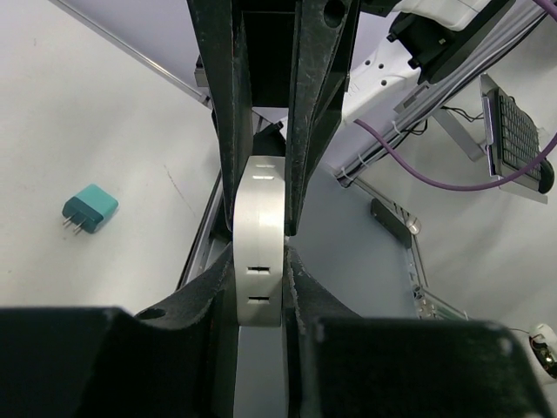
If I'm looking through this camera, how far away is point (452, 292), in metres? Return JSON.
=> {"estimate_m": 1.313}
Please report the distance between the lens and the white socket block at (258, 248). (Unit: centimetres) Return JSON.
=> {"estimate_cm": 11.0}
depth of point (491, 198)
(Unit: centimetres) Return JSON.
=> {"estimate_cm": 101.8}
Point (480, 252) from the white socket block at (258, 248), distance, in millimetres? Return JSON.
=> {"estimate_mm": 1278}
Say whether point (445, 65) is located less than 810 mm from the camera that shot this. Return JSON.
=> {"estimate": true}
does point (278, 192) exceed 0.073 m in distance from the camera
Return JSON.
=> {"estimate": true}
